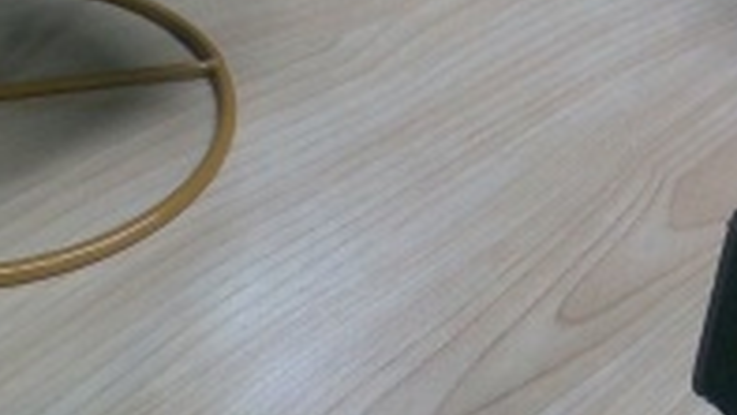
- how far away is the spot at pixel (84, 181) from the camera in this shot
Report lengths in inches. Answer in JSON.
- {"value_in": 8.8}
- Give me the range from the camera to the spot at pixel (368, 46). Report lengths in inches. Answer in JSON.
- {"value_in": 11.9}
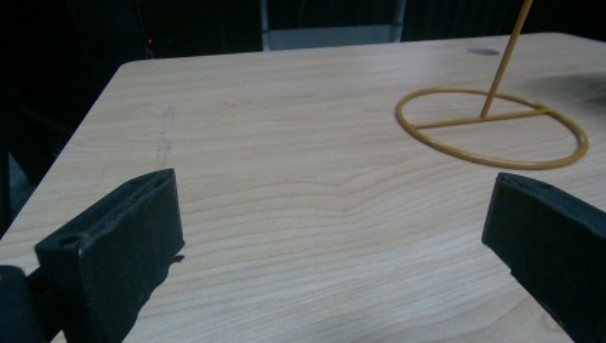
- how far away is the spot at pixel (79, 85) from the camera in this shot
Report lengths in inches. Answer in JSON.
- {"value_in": 45.8}
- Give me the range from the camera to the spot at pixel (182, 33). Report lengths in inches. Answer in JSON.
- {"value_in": 67.3}
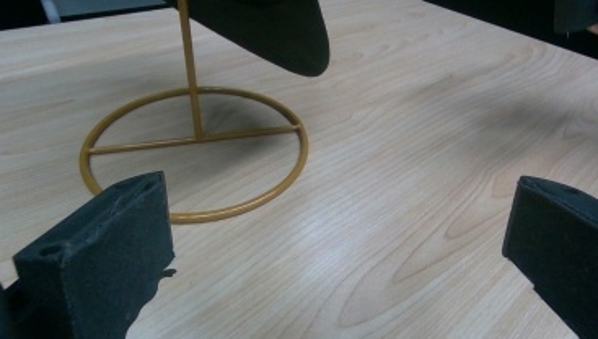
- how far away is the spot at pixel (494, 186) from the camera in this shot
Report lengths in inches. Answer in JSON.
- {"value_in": 9.7}
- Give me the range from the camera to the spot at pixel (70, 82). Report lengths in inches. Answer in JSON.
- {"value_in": 12.8}
